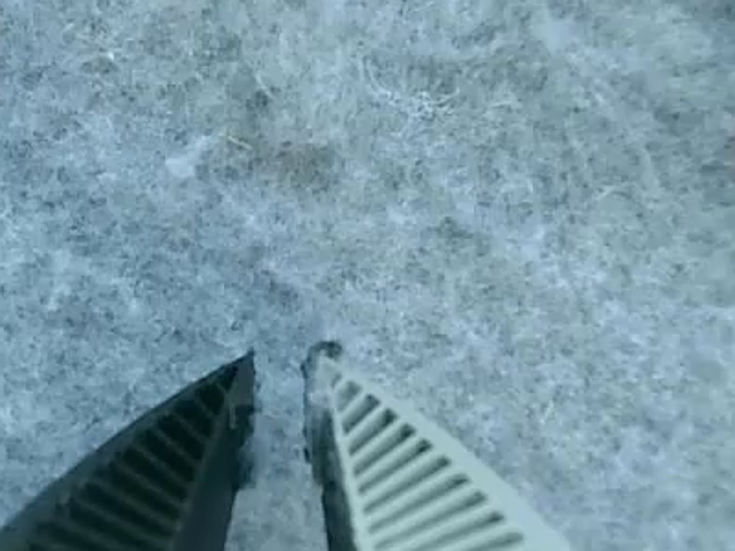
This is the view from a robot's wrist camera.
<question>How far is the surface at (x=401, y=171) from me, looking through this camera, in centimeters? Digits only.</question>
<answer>13.4</answer>
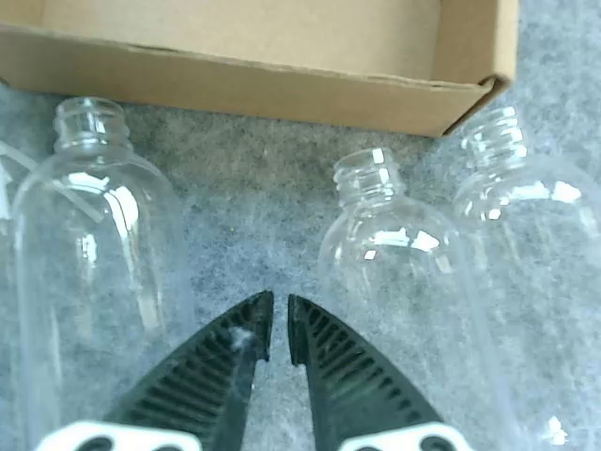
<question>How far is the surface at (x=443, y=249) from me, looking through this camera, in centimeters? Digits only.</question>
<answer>14.3</answer>
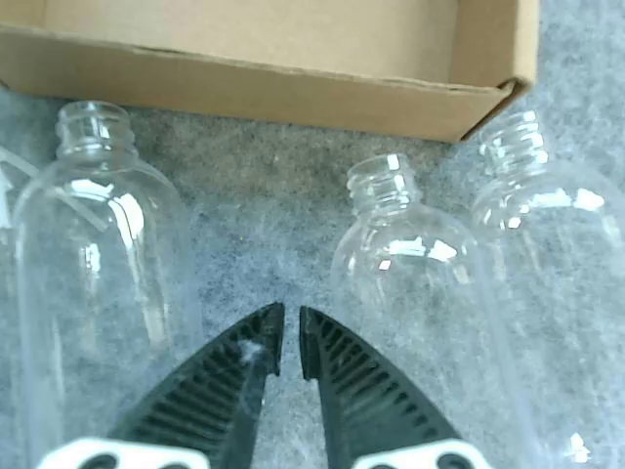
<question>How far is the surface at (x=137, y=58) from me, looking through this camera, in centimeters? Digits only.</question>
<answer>11.0</answer>
